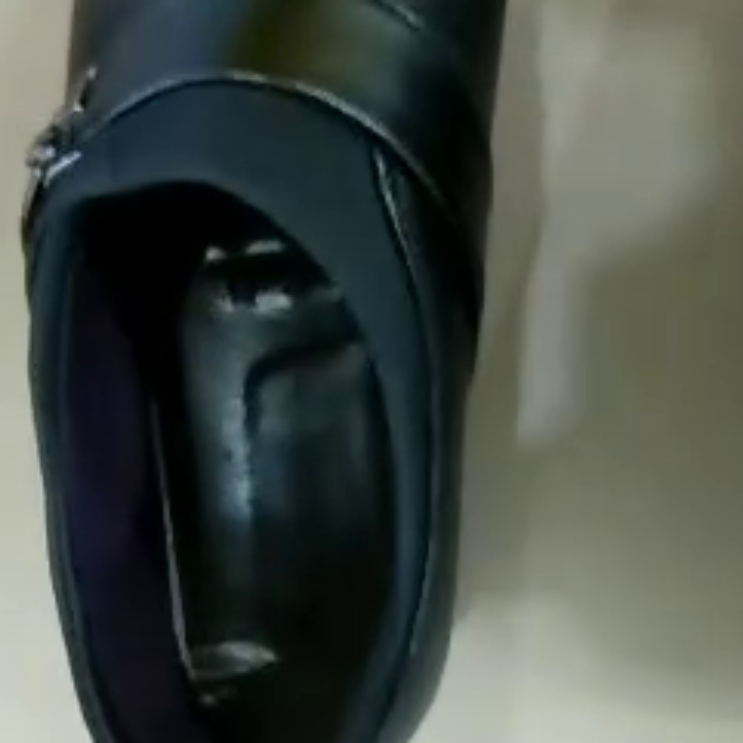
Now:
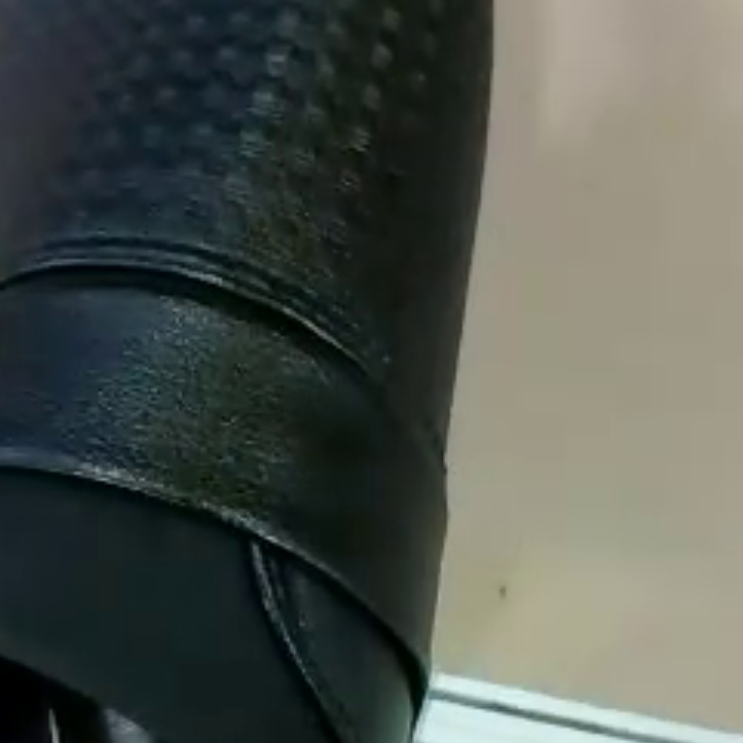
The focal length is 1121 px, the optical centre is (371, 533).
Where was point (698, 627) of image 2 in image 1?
out of view
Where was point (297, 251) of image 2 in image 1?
moved
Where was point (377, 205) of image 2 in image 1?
moved
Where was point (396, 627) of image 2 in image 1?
on the gripper
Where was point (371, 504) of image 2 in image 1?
on the gripper
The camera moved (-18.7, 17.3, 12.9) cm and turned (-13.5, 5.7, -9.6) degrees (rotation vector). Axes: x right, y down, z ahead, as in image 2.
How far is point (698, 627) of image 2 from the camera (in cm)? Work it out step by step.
Same point in image 1: out of view, so can't triangulate
Estimated depth ~ 28.0 cm
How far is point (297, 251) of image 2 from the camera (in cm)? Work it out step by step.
Same point in image 1: it moved, so can't triangulate
Estimated depth ~ 12.1 cm
